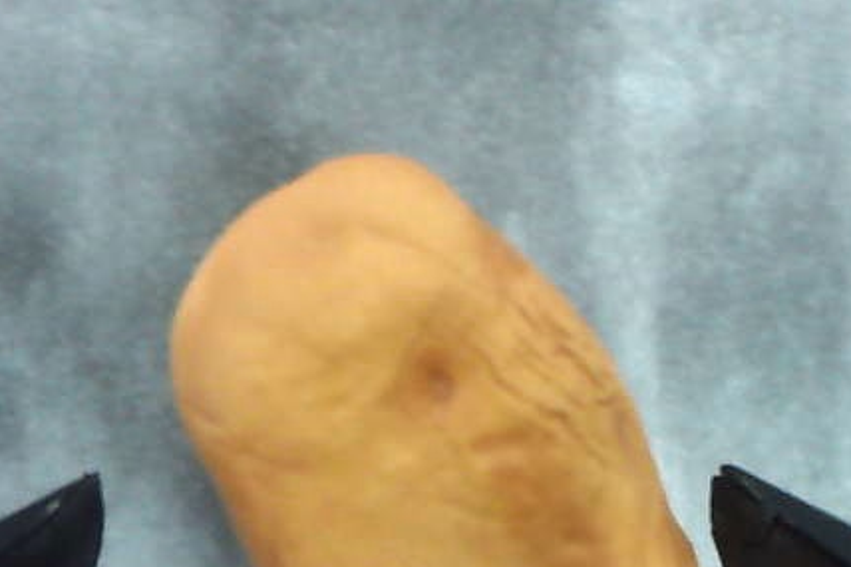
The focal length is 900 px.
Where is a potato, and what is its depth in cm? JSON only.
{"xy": [436, 476], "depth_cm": 11.1}
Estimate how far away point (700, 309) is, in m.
0.172
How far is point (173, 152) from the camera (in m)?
0.160
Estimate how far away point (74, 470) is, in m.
0.158
